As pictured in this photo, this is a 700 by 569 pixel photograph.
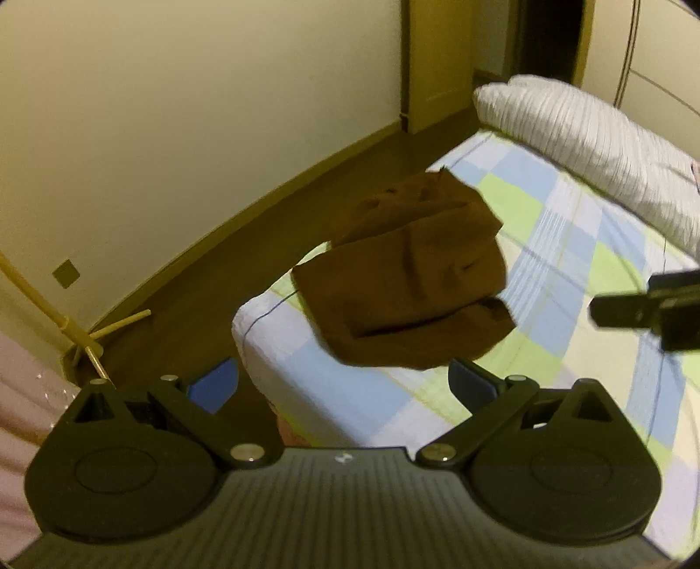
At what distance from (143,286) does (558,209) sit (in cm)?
138.5

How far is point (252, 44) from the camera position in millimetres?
895

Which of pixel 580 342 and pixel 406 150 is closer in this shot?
pixel 580 342

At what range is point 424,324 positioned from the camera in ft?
1.356

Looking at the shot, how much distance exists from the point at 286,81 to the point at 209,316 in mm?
951

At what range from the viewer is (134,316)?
3.488 feet

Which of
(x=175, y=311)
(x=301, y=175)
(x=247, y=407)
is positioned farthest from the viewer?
(x=301, y=175)

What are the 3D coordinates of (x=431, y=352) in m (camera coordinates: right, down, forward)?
(0.110, 0.094, 0.393)

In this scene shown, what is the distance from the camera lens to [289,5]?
0.870 m

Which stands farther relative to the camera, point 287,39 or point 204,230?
point 204,230

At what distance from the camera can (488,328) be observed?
40.2 centimetres

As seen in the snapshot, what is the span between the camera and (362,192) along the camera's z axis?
57.25 inches

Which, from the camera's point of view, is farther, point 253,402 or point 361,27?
point 361,27

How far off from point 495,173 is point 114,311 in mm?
1372

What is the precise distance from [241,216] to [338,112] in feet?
2.149

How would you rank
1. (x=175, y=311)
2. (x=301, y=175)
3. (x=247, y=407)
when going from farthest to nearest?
(x=301, y=175), (x=175, y=311), (x=247, y=407)

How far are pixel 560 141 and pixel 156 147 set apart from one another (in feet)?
3.883

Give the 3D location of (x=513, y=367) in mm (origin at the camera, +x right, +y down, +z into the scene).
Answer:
(228, 119, 382)

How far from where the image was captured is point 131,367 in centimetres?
99.8

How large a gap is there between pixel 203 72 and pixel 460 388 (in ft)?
3.759

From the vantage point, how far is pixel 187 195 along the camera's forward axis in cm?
108.2

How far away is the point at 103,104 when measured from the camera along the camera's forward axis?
662 millimetres

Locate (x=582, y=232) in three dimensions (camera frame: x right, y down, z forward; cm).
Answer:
(49.0, -9.6, 53.0)
